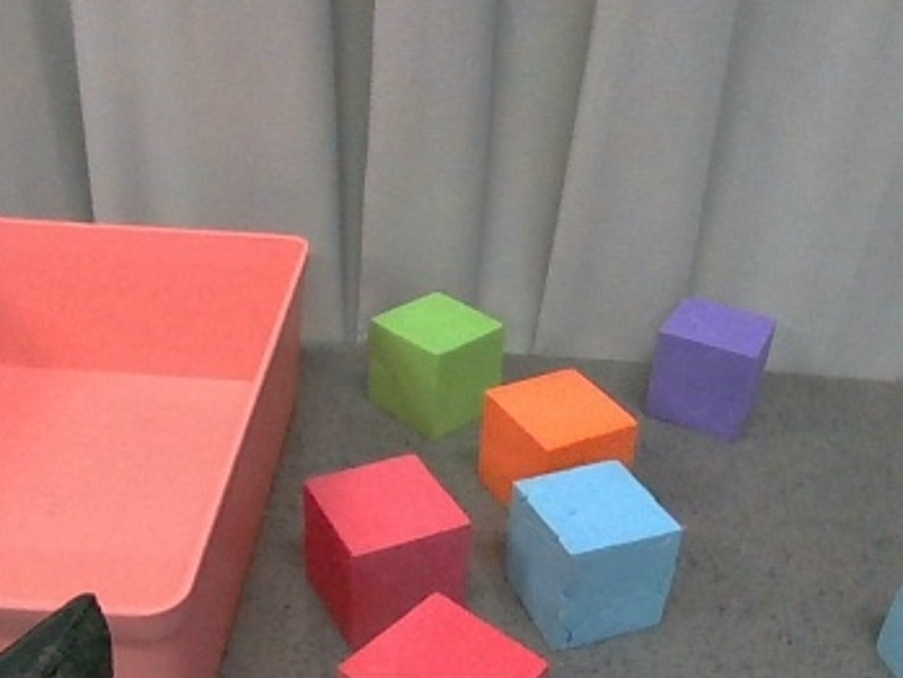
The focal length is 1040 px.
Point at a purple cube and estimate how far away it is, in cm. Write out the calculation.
Pixel: (712, 348)
Endpoints: (693, 425), (722, 307)
Apparent size = √((722 − 693)² + (425 − 307)²) = 122 px
True size ≈ 7.7 cm
Distance = focal length × true size / apparent size = 1040 × 7.7 / 122 = 65.6 cm
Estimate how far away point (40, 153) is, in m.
0.68
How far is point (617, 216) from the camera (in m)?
0.67
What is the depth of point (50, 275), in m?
0.64
